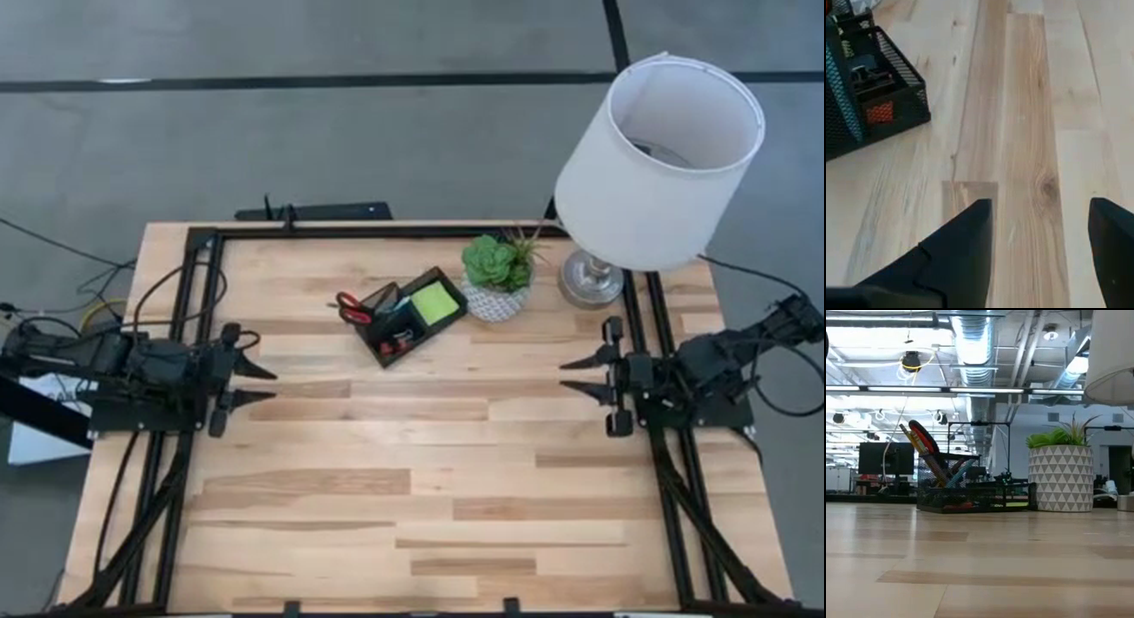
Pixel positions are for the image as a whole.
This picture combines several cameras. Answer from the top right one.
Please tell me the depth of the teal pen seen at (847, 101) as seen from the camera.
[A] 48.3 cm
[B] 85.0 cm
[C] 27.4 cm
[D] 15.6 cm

C

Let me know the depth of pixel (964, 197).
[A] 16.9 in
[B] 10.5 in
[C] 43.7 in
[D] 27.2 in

B

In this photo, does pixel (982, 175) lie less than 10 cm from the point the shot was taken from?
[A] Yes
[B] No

B

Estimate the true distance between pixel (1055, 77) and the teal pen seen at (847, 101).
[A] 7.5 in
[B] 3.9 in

A

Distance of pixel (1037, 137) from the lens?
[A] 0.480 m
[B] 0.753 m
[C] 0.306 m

C

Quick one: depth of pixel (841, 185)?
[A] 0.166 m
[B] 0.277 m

B

